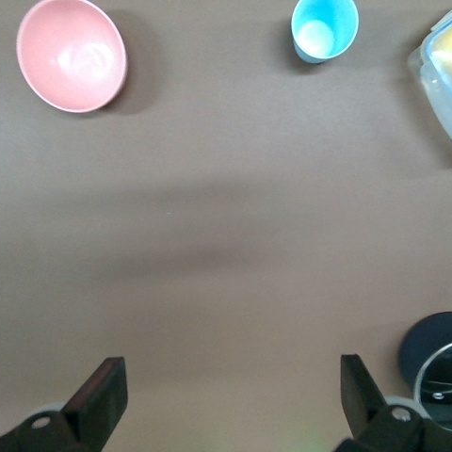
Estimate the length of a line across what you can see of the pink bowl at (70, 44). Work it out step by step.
True span ≈ 13.3 cm
Edges: (18, 56), (125, 56)
Span in the image = 125 − 18 = 107 px
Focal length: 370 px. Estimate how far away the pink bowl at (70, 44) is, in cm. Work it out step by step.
Depth = focal length × true span ÷ span in the image = 370 × 13.3 ÷ 107 = 46.0 cm
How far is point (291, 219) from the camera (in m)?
0.549
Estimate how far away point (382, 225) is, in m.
0.550
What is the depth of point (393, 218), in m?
0.547
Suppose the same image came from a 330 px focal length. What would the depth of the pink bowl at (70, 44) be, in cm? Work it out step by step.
Depth = focal length × true span ÷ span in the image = 330 × 13.3 ÷ 107 = 41.0 cm
